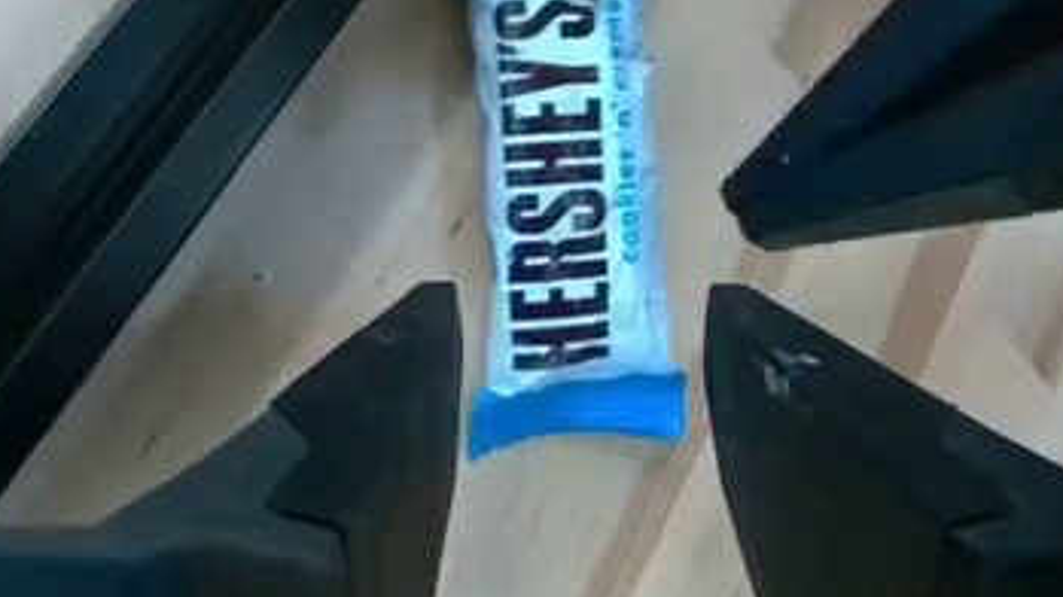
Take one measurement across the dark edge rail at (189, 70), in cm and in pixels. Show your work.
True span: about 1.8 cm
Edges: (122, 14), (260, 130)
Span in the image = sqrt((260 - 122)^2 + (130 - 14)^2) = 180 px
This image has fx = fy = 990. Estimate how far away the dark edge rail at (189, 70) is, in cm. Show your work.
Distance = focal length * true span / span in the image = 990 * 1.8 / 180 = 9.9 cm
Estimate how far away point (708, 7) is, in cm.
16.7
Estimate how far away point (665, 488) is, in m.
0.160
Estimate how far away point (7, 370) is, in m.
0.094
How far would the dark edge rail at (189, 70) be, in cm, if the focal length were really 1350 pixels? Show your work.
Distance = focal length * true span / span in the image = 1350 * 1.8 / 180 = 13.5 cm
